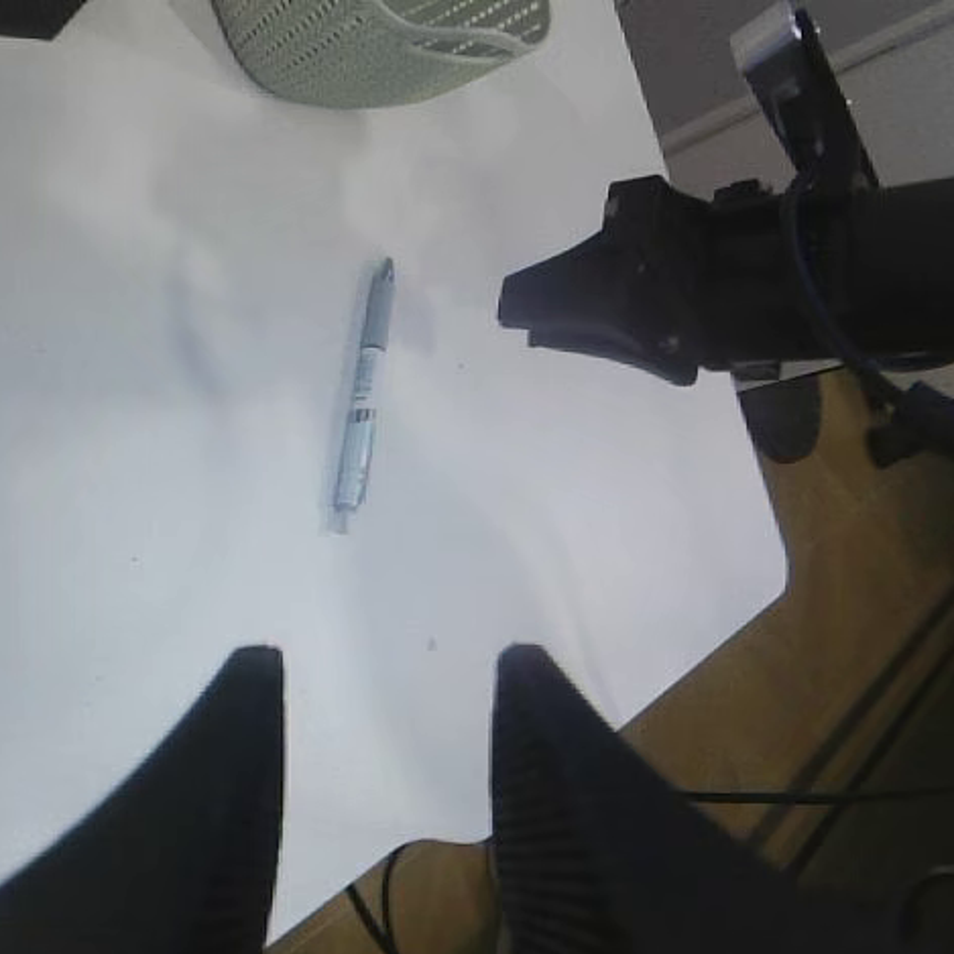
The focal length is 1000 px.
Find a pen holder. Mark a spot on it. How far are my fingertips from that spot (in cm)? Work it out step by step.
Where the fingertips would meet: at (392, 718), depth ≈ 12.0 cm
Pen holder: at (320, 51), depth ≈ 44.0 cm
Forward = object depth − fingertip depth = 44.0 − 12.0 = 32.0 cm
Right of the fingertips ≈ -2.6 cm
Down from the fingertips ≈ -20.8 cm
Distance = √(forward² + right² + down²) = √(32.0² + (-2.6)² + (-20.8)²) = 38.3 cm
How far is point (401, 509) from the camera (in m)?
0.488
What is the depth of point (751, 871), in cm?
7.4
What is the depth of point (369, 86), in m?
0.478
